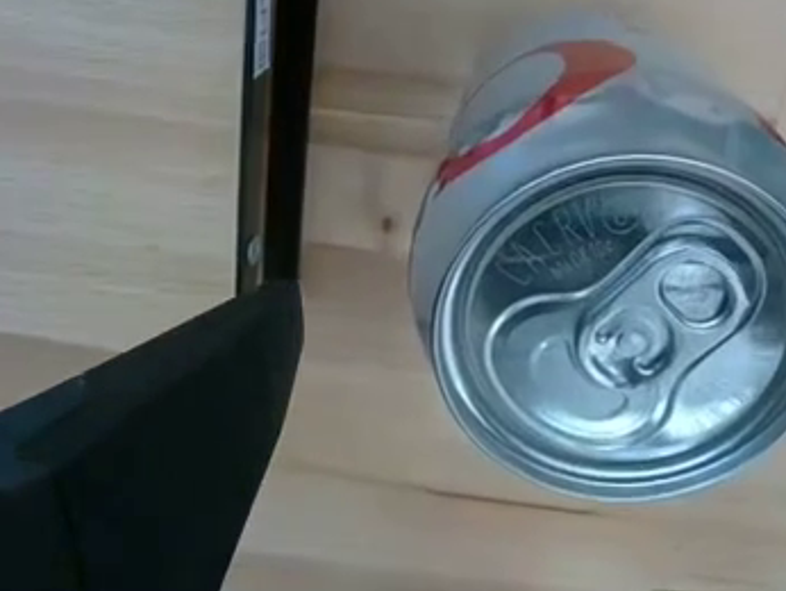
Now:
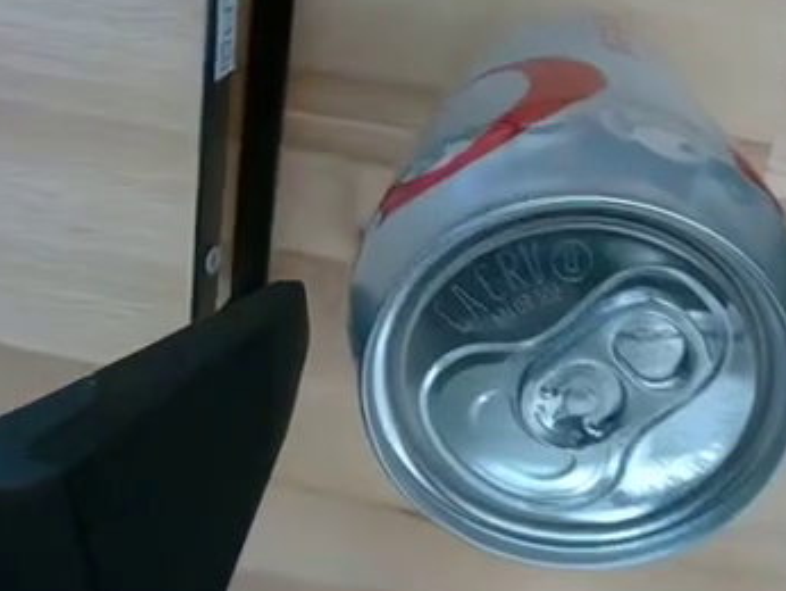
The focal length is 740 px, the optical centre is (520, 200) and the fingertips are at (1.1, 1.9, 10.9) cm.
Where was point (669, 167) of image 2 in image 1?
[703, 128]
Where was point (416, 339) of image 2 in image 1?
[481, 294]
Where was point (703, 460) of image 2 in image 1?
[742, 395]
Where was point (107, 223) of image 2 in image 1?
[150, 219]
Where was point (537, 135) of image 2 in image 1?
[582, 104]
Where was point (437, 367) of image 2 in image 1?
[501, 317]
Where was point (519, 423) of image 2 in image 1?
[576, 366]
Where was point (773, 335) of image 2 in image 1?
out of view
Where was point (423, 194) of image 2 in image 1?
[482, 162]
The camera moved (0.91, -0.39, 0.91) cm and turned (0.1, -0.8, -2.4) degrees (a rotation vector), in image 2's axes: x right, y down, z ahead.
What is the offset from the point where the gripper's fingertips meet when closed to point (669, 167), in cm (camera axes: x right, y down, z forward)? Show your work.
In image 1: (703, 128)
Lens distortion: small
Corrected for the turn = (703, 128) rotated by (-0.1, 0.8, 2.4) degrees = (717, 137)
Shift in x = 717 − 669 = 48 px
Pixels from centre = 717 − 520 = 197 px
Depth = (focal length × move right − pixels from centre × move ahead) ÷ shift = (740 × 0.91 − 197 × 0.91) ÷ 48 = (673.4 − 179.27) ÷ 48 = 494.13 ÷ 48 = 10.3 cm
Right of the camera = (x − centre x) × depth ÷ focal length = (669 − 520) × 10.3 ÷ 740 = 2.1 cm
Down from the camera = (y − centre y) × depth ÷ focal length = (167 − 200) × 10.3 ÷ 740 = -0.5 cm
Offset = (right, down, depth) − fingertips = (2.1, -0.5, 10.3) − (1.1, 1.9, 10.9) = (1.0, -2.4, -0.6) cm
Between the fingers? no
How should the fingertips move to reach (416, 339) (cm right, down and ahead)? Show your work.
In image 1: (481, 294)
Lens distortion: small
Corrected for the turn = (481, 294) rotated by (-0.1, 0.8, 2.4) degrees = (487, 294)
Shift in x = 487 − 416 = 71 px
Pixels from centre = 487 − 520 = -33 px
Depth = (focal length × move right − pixels from centre × move ahead) ÷ shift = (740 × 0.91 − (-33) × 0.91) ÷ 71 = (673.4 − (-30.03)) ÷ 71 = 703.43 ÷ 71 = 9.9 cm
Right of the camera = (x − centre x) × depth ÷ focal length = (416 − 520) × 9.9 ÷ 740 = -1.4 cm
Down from the camera = (y − centre y) × depth ÷ focal length = (339 − 200) × 9.9 ÷ 740 = 1.9 cm
Offset = (right, down, depth) − fingertips = (-1.4, 1.9, 9.9) − (1.1, 1.9, 10.9) = (-2.5, 0.0, -1.0) cm
Between the fingers? maybe
